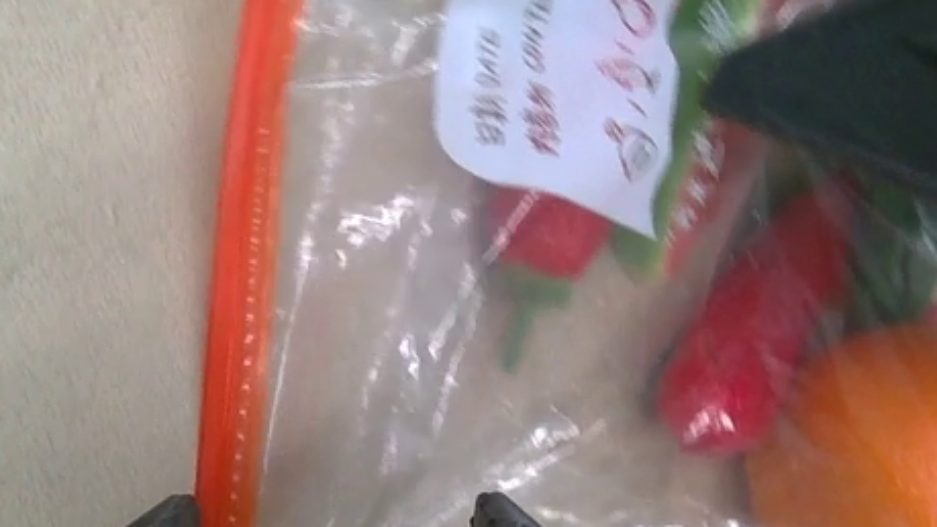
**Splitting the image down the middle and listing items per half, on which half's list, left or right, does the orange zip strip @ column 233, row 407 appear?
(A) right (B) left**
(B) left

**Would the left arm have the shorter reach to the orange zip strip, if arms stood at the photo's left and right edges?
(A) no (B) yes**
(B) yes

